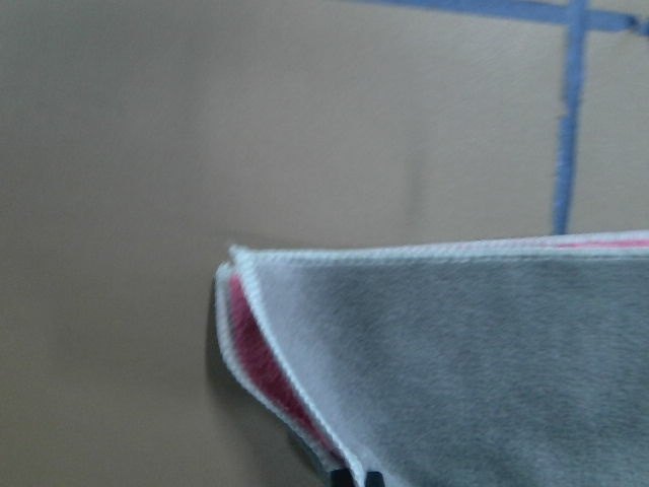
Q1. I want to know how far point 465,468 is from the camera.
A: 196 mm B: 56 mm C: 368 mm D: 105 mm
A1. A

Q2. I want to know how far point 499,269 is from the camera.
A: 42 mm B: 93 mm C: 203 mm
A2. C

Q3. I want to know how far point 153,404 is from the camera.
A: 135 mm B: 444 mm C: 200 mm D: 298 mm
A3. C

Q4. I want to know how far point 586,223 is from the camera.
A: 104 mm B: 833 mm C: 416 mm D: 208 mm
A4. D

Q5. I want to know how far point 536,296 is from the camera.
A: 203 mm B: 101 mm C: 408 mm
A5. A

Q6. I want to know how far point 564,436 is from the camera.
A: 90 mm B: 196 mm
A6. B

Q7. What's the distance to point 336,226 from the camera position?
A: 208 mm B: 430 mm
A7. A

